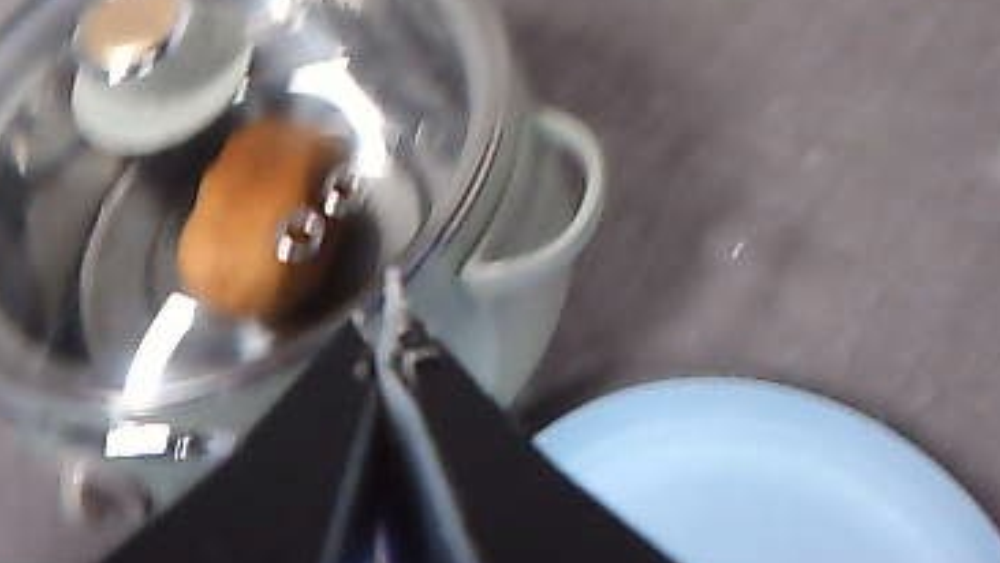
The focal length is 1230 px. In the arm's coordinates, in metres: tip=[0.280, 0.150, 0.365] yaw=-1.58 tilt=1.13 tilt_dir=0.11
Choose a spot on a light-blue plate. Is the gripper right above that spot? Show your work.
Light-blue plate: pixel (766, 487)
Going straight down, the gripper lands: below the picture
Error right in the picture ≈ 0.065 m
Error up in the picture ≈ 0.133 m
Picture right, in the arm's axes = (cos(yaw), sin(yaw)) = (cos(-1.58), sin(-1.58)) = (-0.009, -1.000)
Picture up, in the arm's axes = (-sin(yaw), cos(yaw)) = (1.000, -0.009)
Move = error right × picture right + error up × picture up = 0.065 × (-0.009, -1.000) + 0.133 × (1.000, -0.009) = (0.132, -0.066) m
New position = tip + move = (0.280, 0.150) + (0.132, -0.066) = (0.412, 0.084) m
Distance to move = √(0.132² + (-0.066)²) = 0.148 m
Lined up (within 0.02 m)? 0.148 ≥ 0.02, so no
